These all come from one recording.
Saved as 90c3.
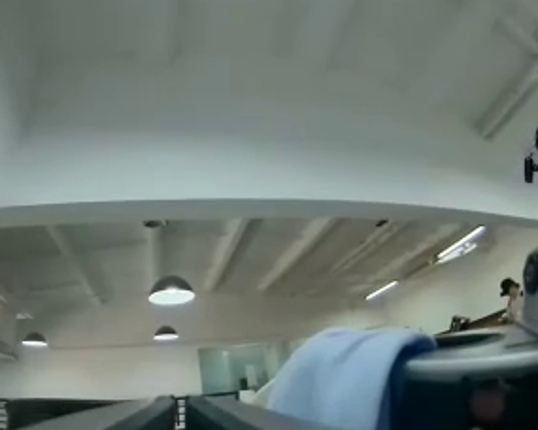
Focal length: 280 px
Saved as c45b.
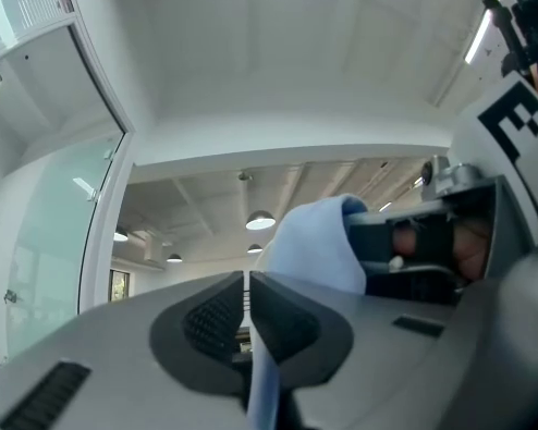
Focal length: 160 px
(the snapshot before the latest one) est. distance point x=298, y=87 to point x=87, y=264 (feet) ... 13.3
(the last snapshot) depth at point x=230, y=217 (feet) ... 16.6
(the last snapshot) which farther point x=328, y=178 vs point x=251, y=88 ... point x=328, y=178
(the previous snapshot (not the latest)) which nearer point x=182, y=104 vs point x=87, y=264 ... point x=182, y=104
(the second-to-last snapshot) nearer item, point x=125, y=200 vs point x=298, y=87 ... point x=125, y=200
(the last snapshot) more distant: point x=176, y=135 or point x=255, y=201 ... point x=255, y=201
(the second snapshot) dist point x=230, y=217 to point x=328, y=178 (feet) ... 10.4
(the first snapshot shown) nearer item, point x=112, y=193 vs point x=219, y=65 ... point x=112, y=193
